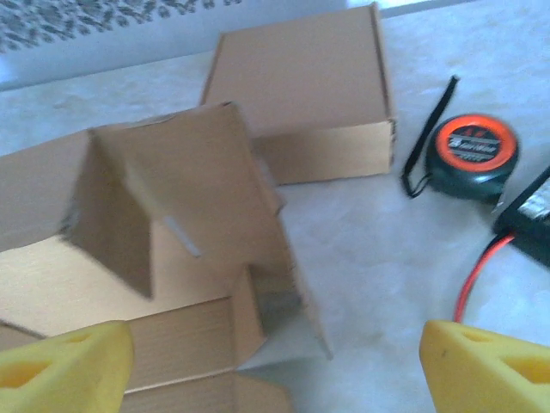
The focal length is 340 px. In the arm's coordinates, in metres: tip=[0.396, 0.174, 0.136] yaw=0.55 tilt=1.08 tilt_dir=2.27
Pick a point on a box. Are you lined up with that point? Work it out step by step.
Box: pixel (308, 79)
Where the gripper would land if it went straight down: (334, 392)
Offset right in the image ≈ 0.010 m, ignoring height (the point only appears left of the landing spot because of the viewpoint)
Offset up in the image ≈ 0.211 m
Image right, in the arm's axes = (cos(yaw), sin(yaw)) = (cos(0.55), sin(0.55)) = (0.853, 0.523)
Image up, in the arm's axes = (-sin(yaw), cos(yaw)) = (-0.523, 0.853)
Move = offset right · image right + offset up · image up = 0.010 · (0.853, 0.523) + 0.211 · (-0.523, 0.853) = (-0.102, 0.185) m
New position = tip + move = (0.396, 0.174) + (-0.102, 0.185) = (0.294, 0.359) m
Distance to move = √((-0.102)² + 0.185²) = 0.211 m
Lined up (within 0.02 m)? 0.211 ≥ 0.02, so no
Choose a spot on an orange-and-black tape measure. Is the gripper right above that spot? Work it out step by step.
Orange-and-black tape measure: pixel (473, 151)
Where the gripper would land if it went straight down: (334, 392)
Offset right in the image ≈ 0.107 m
Offset up in the image ≈ 0.129 m
Image right, in the arm's axes = (cos(yaw), sin(yaw)) = (cos(0.55), sin(0.55)) = (0.853, 0.523)
Image up, in the arm's axes = (-sin(yaw), cos(yaw)) = (-0.523, 0.853)
Move = offset right · image right + offset up · image up = 0.107 · (0.853, 0.523) + 0.129 · (-0.523, 0.853) = (0.024, 0.166) m
New position = tip + move = (0.396, 0.174) + (0.024, 0.166) = (0.420, 0.340) m
Distance to move = √(0.024² + 0.166²) = 0.168 m
Lined up (within 0.02 m)? 0.168 ≥ 0.02, so no
